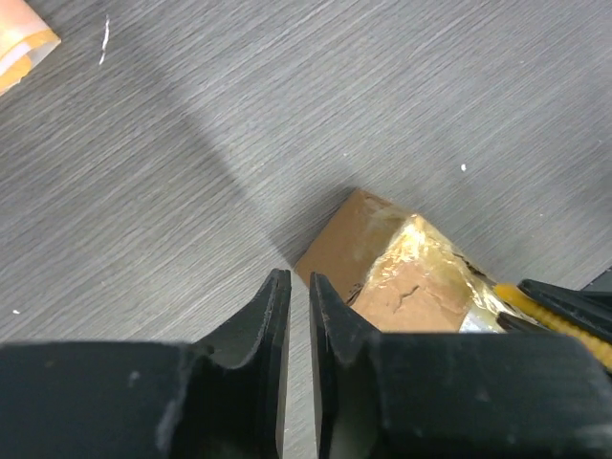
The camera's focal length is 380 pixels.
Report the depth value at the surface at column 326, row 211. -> Around 255 mm.
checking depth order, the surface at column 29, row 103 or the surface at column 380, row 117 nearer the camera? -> The surface at column 29, row 103 is closest.
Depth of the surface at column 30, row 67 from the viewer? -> The depth is 181 mm.
